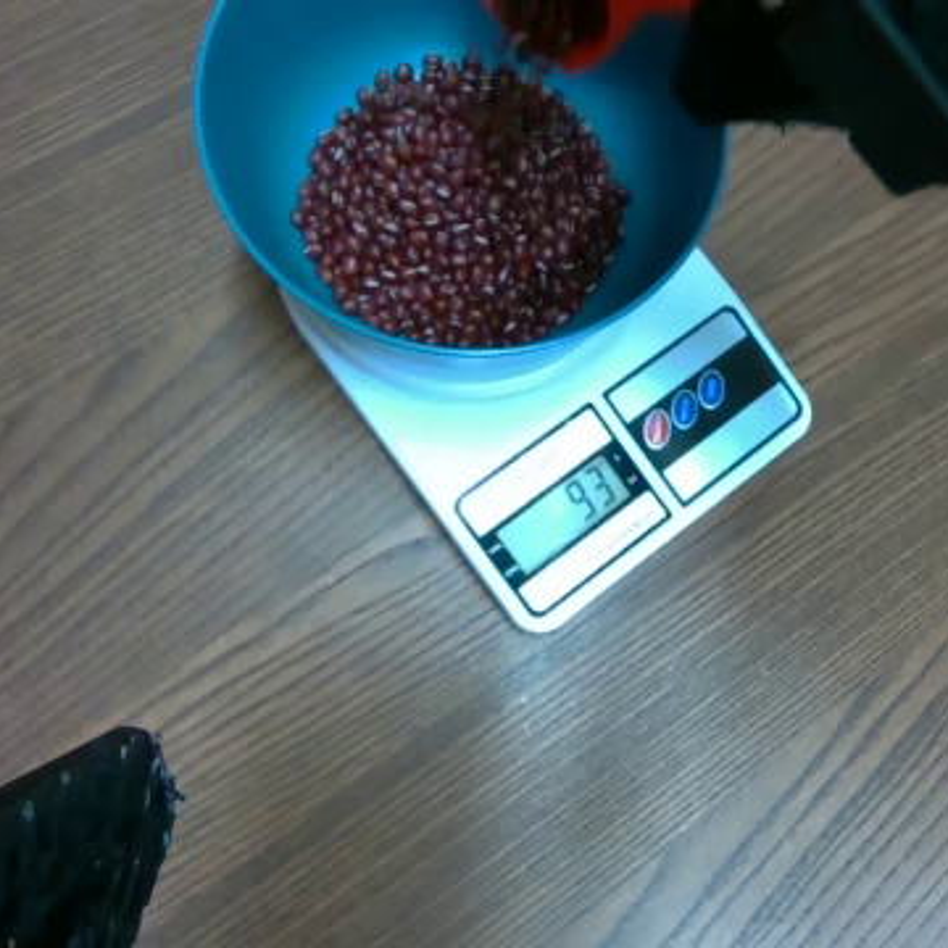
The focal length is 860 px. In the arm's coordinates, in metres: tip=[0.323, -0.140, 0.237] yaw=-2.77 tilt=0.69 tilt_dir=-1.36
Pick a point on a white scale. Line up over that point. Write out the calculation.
White scale: at (575, 456)
Going straight down, the gripper lands at: (501, 701)
Error right in the image ≈ 0.024 m
Error up in the image ≈ 0.093 m
Image right, in the arm's axes = (cos(yaw), sin(yaw)) = (cos(-2.77), sin(-2.77)) = (-0.932, -0.363)
Image up, in the arm's axes = (-sin(yaw), cos(yaw)) = (0.363, -0.932)
Move = error right · image right + error up · image up = 0.024 · (-0.932, -0.363) + 0.093 · (0.363, -0.932) = (0.011, -0.095) m
Target = tip + move = (0.323, -0.140) + (0.011, -0.095) = (0.334, -0.235) m
Length of the move = √(0.011² + (-0.095)²) = 0.096 m
Lined up before moving (within 0.02 m)? 0.096 ≥ 0.02, so no
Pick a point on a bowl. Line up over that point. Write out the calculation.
Bowl: at (296, 51)
Going straight down, the gripper lands at: (501, 701)
Error right in the image ≈ -0.080 m
Error up in the image ≈ 0.218 m
Image right, in the arm's axes = (cos(yaw), sin(yaw)) = (cos(-2.77), sin(-2.77)) = (-0.932, -0.363)
Image up, in the arm's axes = (-sin(yaw), cos(yaw)) = (0.363, -0.932)
Move = error right · image right + error up · image up = -0.080 · (-0.932, -0.363) + 0.218 · (0.363, -0.932) = (0.154, -0.174) m
Target = tip + move = (0.323, -0.140) + (0.154, -0.174) = (0.477, -0.314) m
Length of the move = √(0.154² + (-0.174)²) = 0.232 m
Lined up before moving (within 0.02 m)? 0.232 ≥ 0.02, so no
